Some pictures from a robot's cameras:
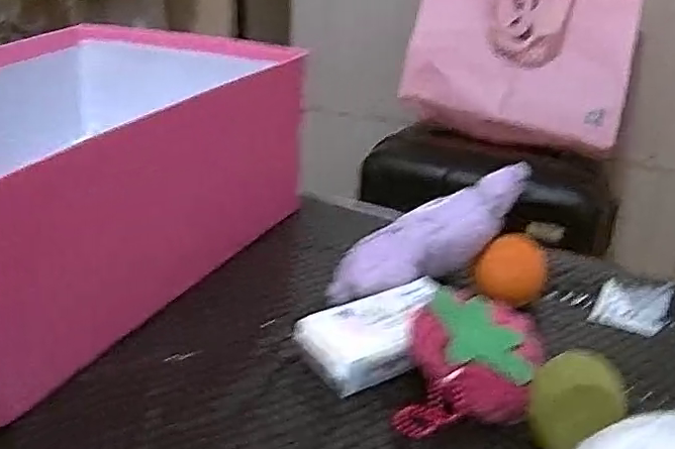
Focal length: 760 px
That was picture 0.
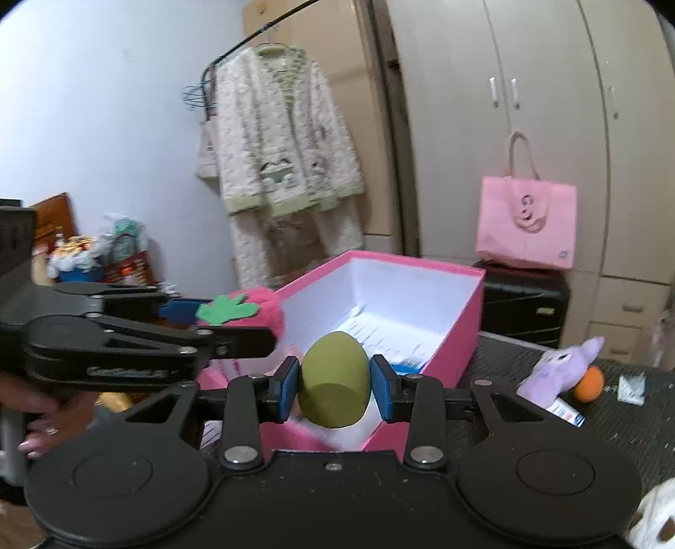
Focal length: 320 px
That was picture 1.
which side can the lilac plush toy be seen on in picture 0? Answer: Right.
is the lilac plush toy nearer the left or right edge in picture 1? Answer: Right.
